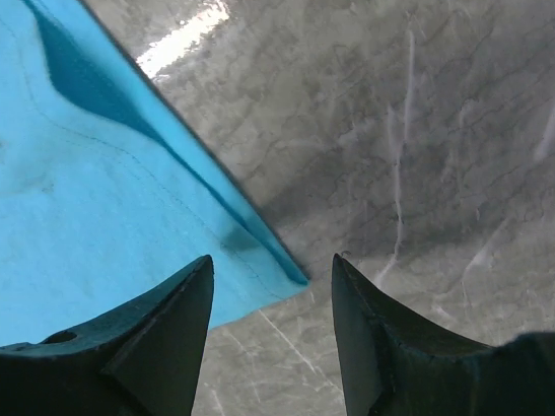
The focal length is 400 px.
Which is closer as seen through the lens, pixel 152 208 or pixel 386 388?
pixel 386 388

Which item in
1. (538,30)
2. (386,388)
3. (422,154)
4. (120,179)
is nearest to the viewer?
(386,388)

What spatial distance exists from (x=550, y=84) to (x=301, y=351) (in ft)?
0.470

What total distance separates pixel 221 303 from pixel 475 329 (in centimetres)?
10.9

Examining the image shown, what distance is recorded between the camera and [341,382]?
191mm

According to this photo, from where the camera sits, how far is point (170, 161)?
0.148 meters

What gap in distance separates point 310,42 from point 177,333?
3.61 inches

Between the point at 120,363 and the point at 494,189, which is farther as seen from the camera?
the point at 494,189

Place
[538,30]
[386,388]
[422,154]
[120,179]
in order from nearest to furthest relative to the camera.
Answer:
[386,388]
[538,30]
[422,154]
[120,179]

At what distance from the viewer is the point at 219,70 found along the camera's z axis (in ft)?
0.427

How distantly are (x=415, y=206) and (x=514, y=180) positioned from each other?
33 millimetres

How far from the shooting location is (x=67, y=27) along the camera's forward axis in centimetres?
13.2

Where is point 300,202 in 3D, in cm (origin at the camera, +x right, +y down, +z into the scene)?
(0.9, -0.2, 14.8)

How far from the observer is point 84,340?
0.075 m

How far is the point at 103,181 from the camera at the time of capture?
0.158 m

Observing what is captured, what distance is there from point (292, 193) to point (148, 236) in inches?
2.58

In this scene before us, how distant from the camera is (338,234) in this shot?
0.498 ft

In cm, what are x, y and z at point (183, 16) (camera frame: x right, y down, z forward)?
(-2.9, -5.9, 12.4)

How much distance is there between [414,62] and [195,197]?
0.294 feet

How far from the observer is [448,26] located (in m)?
0.113

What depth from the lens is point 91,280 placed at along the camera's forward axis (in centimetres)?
18.6

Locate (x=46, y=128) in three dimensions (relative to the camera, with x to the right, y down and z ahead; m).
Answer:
(-0.086, -0.030, 0.150)
